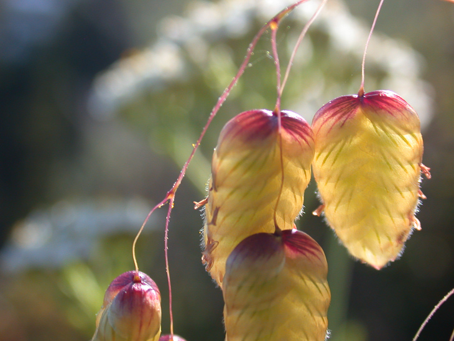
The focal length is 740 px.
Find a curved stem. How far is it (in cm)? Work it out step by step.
Location: (166, 262)
Edge pixels: (170, 198), (171, 339)
Apparent size = √((171 - 170)² + (339 - 198)²) = 141 px
Real size ≈ 1.2 cm
Depth = focal length · real size / apparent size = 740 · 1.2 / 141 = 6.3 cm
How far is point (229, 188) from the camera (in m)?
0.062
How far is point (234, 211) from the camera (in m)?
0.062
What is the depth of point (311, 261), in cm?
6.2
